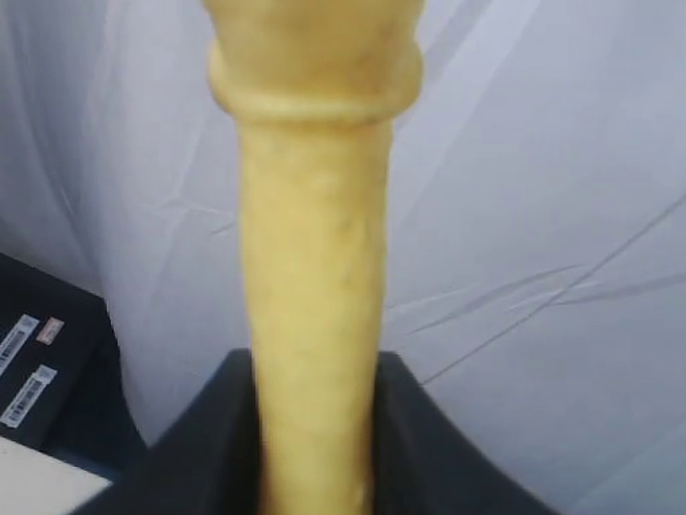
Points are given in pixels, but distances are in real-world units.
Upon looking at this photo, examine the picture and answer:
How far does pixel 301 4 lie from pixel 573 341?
451mm

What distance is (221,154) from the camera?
442 millimetres

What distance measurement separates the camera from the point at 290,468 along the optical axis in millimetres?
97

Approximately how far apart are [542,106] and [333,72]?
0.342m

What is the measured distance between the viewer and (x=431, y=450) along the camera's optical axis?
0.279ft

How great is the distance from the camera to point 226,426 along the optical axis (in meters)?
0.088

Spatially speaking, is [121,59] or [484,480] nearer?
[484,480]

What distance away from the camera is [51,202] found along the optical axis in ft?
2.105

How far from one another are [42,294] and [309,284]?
70.2 cm

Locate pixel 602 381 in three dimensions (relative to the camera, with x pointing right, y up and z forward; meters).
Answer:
(0.187, -0.089, 0.497)

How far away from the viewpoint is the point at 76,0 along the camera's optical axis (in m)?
0.431

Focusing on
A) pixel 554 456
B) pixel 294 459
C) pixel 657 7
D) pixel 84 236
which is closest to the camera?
pixel 294 459

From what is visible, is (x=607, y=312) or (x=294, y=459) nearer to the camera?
(x=294, y=459)

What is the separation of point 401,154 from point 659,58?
0.151 meters

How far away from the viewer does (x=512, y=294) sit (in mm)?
465

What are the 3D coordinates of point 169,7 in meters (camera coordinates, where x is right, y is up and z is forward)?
(-0.107, 0.154, 0.396)

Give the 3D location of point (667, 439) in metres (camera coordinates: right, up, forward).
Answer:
(0.243, -0.136, 0.521)

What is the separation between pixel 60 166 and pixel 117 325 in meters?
0.158

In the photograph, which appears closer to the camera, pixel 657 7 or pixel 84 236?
pixel 657 7

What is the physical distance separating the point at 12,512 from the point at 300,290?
37.1 cm

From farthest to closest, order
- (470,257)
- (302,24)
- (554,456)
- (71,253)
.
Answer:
(71,253)
(554,456)
(470,257)
(302,24)

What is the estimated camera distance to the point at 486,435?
543 millimetres

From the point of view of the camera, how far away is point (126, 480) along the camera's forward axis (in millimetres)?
75
